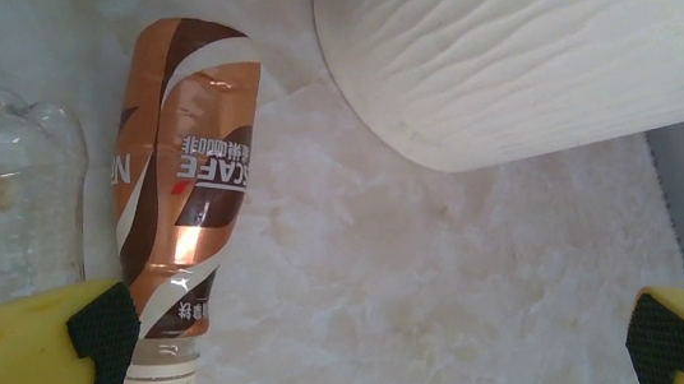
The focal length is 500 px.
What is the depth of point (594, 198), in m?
0.501
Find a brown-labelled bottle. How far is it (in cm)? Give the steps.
Location: (179, 175)
Opposite edges: (118, 215), (230, 234)
Size in pixels = sqrt((230 - 118)**2 + (234 - 215)**2) = 114 px
True size ~ 4.6 cm
Distance = focal length * true size / size in pixels = 500 * 4.6 / 114 = 20.2 cm
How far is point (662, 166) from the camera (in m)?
0.676
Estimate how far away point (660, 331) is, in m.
0.085
